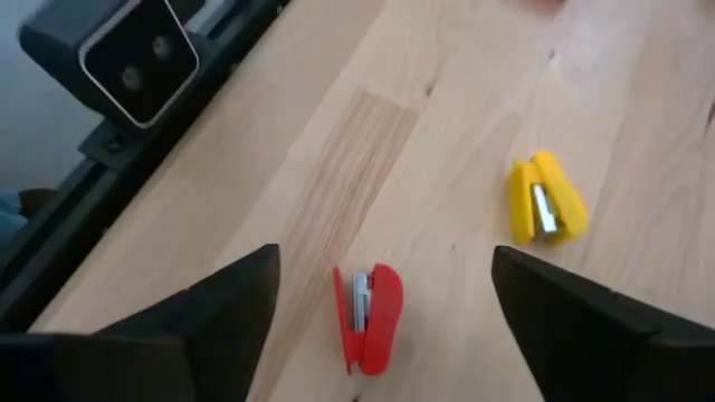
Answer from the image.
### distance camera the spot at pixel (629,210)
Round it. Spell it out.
Seventeen centimetres

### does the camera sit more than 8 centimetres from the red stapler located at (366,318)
Yes

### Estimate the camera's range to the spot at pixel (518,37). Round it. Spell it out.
Twenty centimetres

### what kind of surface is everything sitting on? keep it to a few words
a light wooden tabletop

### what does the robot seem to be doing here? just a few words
reaching for a small stapler

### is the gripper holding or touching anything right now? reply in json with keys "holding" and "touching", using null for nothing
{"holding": null, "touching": null}

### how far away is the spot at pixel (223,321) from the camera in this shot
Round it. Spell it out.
Seven centimetres

